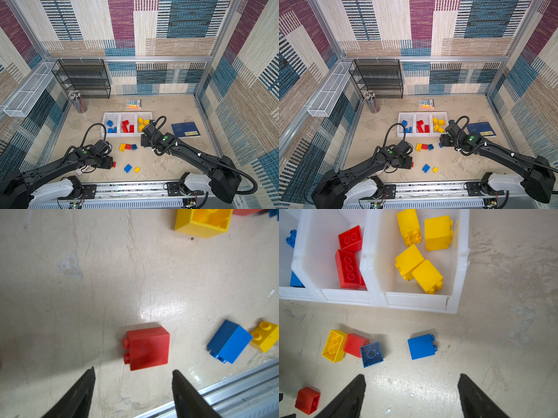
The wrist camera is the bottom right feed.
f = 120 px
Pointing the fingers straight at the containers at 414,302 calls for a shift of 0.006 metres right and 0.023 metres up.
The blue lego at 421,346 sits 0.100 metres from the gripper's fingertips.
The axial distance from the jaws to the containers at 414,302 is 0.104 metres.
